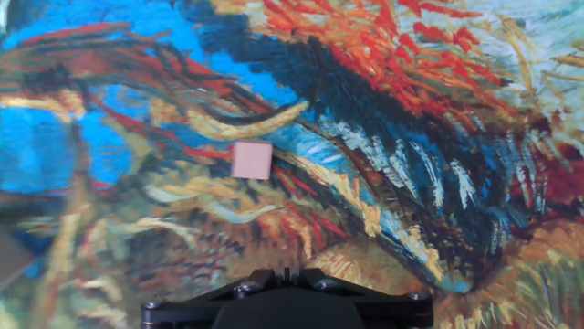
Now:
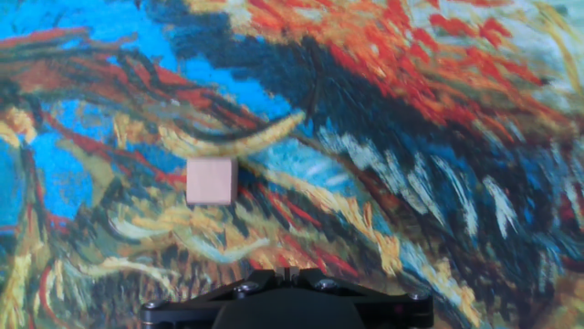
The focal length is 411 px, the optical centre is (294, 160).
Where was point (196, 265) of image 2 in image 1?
[216, 224]
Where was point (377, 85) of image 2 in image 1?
[368, 81]
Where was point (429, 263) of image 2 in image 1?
[403, 228]
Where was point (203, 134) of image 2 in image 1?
[224, 117]
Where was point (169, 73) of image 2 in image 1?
[197, 65]
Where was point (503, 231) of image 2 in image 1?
[464, 204]
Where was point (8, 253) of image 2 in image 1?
[60, 212]
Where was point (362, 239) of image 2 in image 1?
[350, 208]
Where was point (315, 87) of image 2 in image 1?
[317, 81]
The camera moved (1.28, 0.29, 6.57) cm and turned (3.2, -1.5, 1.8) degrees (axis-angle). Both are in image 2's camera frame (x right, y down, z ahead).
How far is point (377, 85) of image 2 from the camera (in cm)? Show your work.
Same point in image 1: (368, 81)
Lens distortion: small
With the camera's turn undone = (368, 81) rotated by (-3.2, 1.5, -1.8) degrees = (376, 102)
Shift in y = 102 - 85 = 17 px
Pixels from centre = 102 - 160 = -58 px
Depth = (focal length * move down - pixels from centre * move ahead) / shift = (411 * 0.29 - (-58) * 6.57) / 17 = (119.19 - (-381.06)) / 17 = 500.25 / 17 = 29.4 cm
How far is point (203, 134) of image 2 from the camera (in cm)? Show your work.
Same point in image 1: (224, 117)
Lens distortion: small
With the camera's turn undone = (224, 117) rotated by (-3.2, 1.5, -1.8) degrees = (234, 142)
Shift in x = 234 - 203 = 31 px
Pixels from centre = 234 - 294 = -60 px
Depth = (focal length * move right - pixels from centre * move ahead) / shift = (411 * 1.28 - (-60) * 6.57) / 31 = (526.08 - (-394.2)) / 31 = 920.28 / 31 = 29.7 cm
